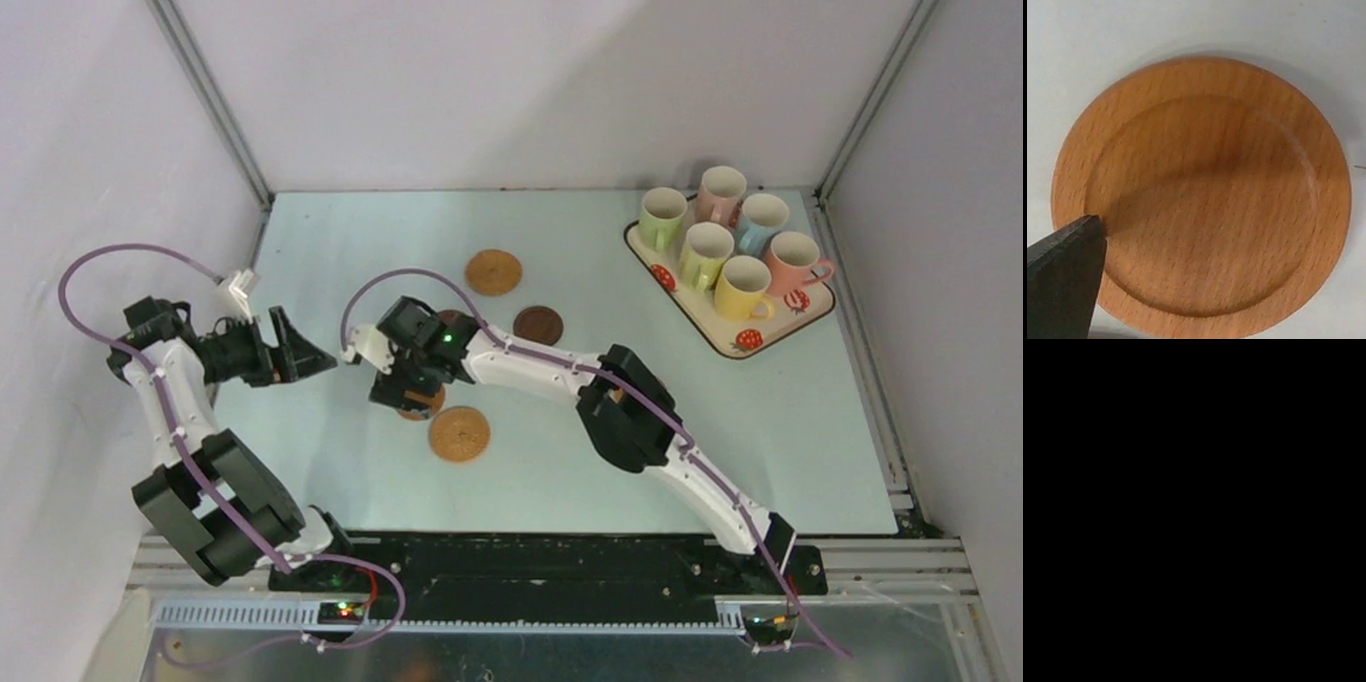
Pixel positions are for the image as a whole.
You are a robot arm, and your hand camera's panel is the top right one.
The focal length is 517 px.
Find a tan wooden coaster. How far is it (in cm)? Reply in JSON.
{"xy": [1203, 195], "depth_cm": 15.4}
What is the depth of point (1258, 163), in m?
0.15
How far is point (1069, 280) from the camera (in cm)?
11.9
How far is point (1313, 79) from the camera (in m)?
0.15
